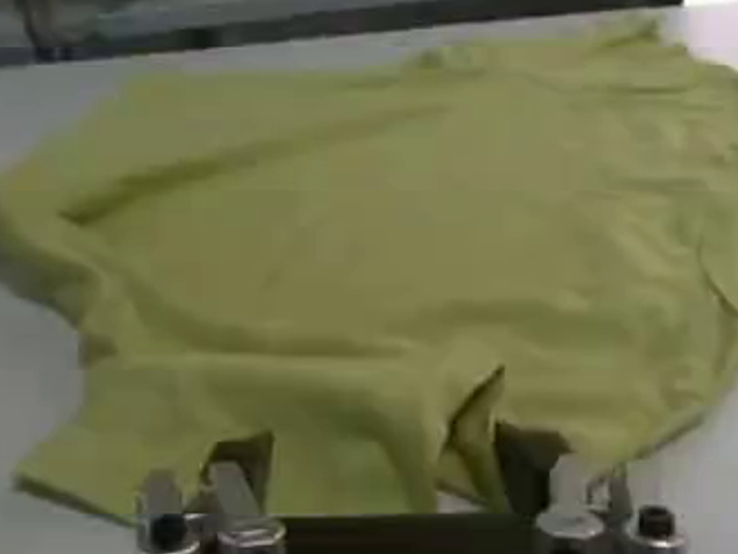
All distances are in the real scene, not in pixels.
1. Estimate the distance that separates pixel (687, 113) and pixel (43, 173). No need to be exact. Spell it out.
Forty-two centimetres
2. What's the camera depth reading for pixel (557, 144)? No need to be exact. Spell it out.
Forty-two centimetres
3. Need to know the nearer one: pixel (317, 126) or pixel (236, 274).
Pixel (236, 274)
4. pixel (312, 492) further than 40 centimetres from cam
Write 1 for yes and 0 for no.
0
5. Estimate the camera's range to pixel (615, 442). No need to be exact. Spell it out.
Twenty-three centimetres
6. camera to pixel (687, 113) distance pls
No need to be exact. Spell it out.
Forty-two centimetres
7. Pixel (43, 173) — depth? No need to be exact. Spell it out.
Fifty-two centimetres
